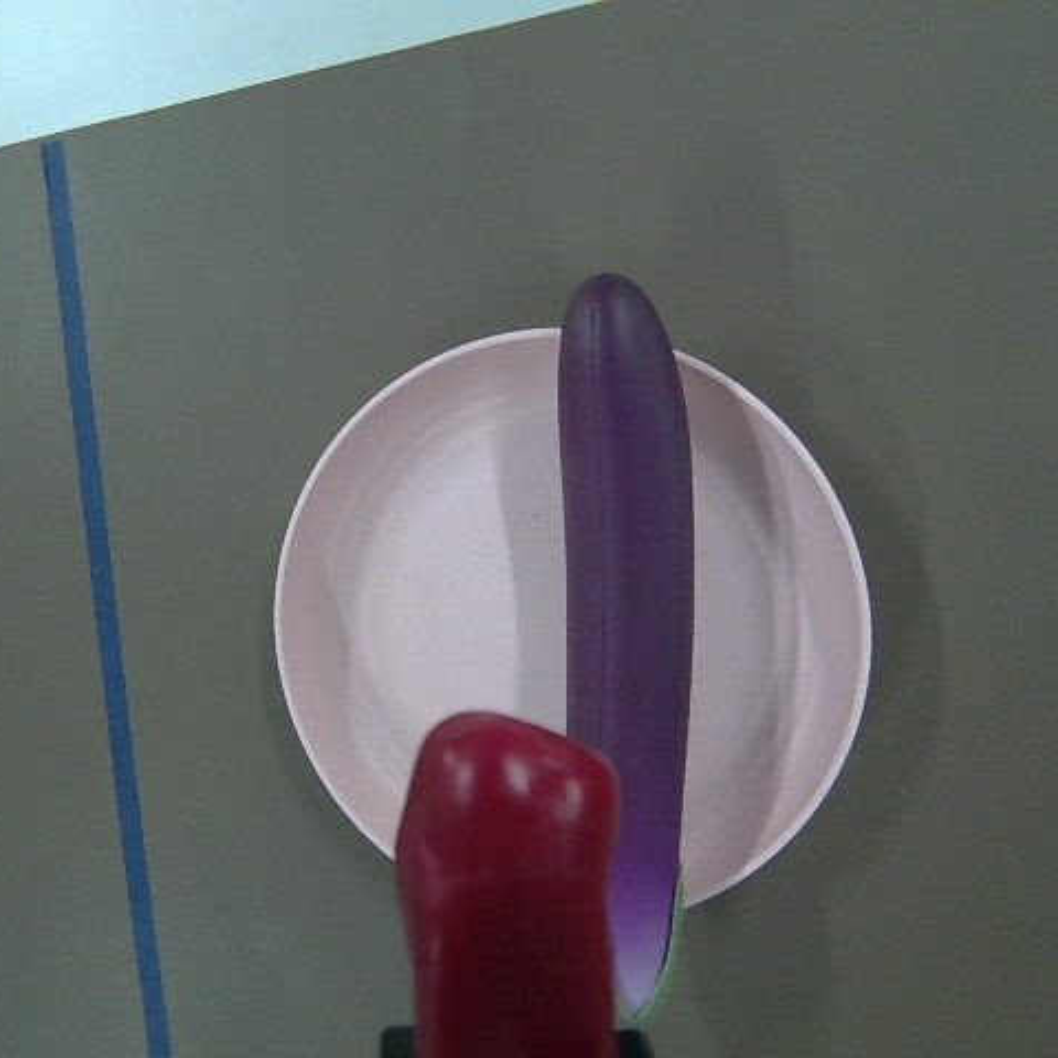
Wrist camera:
What is the maximum extent of the eggplant at 627,457 (cm)? Tell me briefly.
=> Roughly 22.3 cm.
What width must the gripper clear to close on the eggplant at 627,457 (cm)? Tell me briefly.
=> I'd put it at 3.8 cm.
